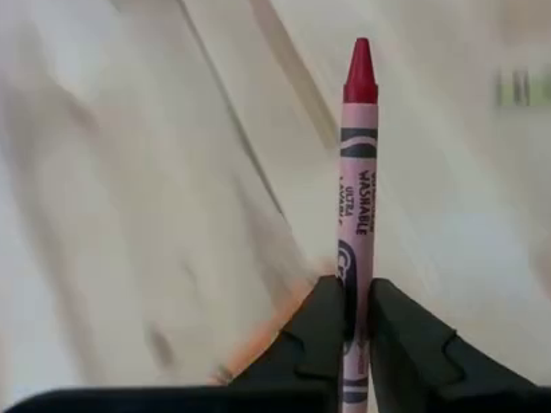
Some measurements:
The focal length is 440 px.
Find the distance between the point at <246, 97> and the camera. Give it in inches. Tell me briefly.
The point at <246, 97> is at a depth of 9.2 in.
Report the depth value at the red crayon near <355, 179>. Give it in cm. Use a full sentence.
Looking through the camera, the red crayon near <355, 179> is about 9.6 cm away.
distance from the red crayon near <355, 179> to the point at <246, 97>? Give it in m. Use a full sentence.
The real-world distance between the red crayon near <355, 179> and the point at <246, 97> is approximately 0.151 m.
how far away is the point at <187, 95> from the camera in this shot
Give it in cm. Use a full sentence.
The point at <187, 95> appears at a camera distance of 24.5 cm.
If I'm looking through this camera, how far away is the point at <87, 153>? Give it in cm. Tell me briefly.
The depth of the point at <87, 153> is 25.6 cm.
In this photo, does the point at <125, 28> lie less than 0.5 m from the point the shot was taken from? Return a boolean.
True
